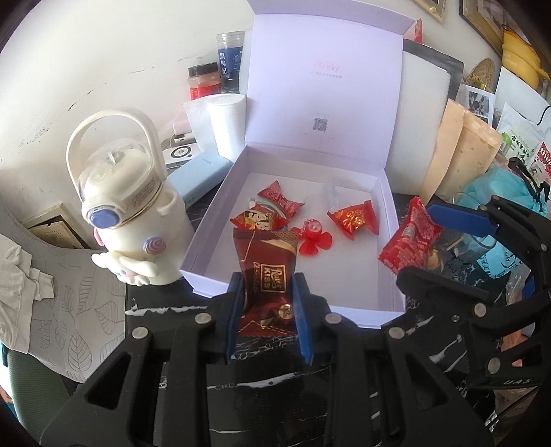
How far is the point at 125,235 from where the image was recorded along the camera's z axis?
0.477ft

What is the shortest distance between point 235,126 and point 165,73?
0.244m

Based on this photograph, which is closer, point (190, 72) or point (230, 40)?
point (230, 40)

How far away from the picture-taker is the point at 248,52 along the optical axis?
0.239 m

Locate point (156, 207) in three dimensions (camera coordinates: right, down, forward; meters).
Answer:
(-0.093, -0.011, 0.158)

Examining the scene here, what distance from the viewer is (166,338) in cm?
6.3

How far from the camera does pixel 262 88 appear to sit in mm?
265

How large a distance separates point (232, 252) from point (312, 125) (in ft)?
0.682

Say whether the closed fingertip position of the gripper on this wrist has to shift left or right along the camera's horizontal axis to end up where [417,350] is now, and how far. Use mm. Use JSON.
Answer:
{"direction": "right", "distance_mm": 51}

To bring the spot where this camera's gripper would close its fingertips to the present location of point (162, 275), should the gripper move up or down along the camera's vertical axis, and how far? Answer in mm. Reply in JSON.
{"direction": "down", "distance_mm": 24}

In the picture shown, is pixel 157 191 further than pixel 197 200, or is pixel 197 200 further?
pixel 197 200

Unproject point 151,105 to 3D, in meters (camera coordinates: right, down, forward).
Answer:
(-0.266, -0.262, 0.372)

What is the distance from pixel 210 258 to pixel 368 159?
0.265m

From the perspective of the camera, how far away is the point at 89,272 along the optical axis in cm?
50.6

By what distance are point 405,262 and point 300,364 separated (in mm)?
158

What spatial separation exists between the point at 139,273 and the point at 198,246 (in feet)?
0.246

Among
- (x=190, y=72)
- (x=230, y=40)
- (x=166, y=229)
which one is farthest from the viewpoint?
(x=190, y=72)

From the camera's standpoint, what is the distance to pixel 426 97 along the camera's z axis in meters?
0.215

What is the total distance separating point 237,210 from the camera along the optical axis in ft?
0.985

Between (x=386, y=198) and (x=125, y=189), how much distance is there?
30.0 cm

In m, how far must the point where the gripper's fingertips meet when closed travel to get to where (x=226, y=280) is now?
0.121

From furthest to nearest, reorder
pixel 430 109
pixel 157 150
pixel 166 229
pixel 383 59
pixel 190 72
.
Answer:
pixel 190 72
pixel 430 109
pixel 383 59
pixel 166 229
pixel 157 150

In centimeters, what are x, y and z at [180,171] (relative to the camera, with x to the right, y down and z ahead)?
(-14.7, -8.2, 32.4)

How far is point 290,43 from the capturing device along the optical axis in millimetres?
221

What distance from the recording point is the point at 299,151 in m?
0.305

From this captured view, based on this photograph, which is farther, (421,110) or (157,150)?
(421,110)

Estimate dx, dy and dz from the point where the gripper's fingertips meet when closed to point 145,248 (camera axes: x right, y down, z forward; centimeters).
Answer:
(-10.2, -1.2, 2.3)
